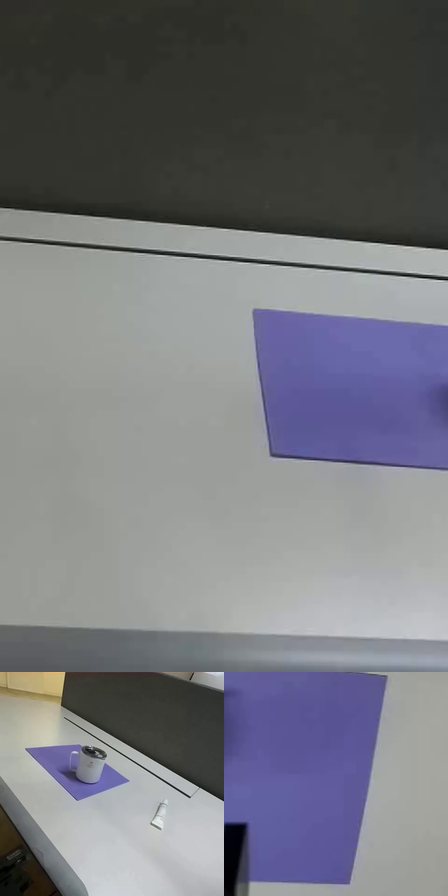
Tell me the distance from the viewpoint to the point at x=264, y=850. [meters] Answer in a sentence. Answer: The camera sees the point at x=264, y=850 at a depth of 0.662 m.
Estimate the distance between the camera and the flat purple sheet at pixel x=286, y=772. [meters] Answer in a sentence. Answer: Judging by eye, the flat purple sheet at pixel x=286, y=772 is 0.634 m from the camera.
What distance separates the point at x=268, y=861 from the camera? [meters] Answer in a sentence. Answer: The point at x=268, y=861 is at a depth of 0.669 m.
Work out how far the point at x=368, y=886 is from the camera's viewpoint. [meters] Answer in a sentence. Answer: Looking through the camera, the point at x=368, y=886 is about 0.716 m away.
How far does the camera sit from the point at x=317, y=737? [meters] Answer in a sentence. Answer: Seen from the camera, the point at x=317, y=737 lies at a depth of 0.627 m.
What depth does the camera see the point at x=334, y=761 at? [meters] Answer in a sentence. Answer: The picture puts the point at x=334, y=761 at a depth of 0.642 m.
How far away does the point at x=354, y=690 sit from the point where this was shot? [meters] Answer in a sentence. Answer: Seen from the camera, the point at x=354, y=690 lies at a depth of 0.617 m.
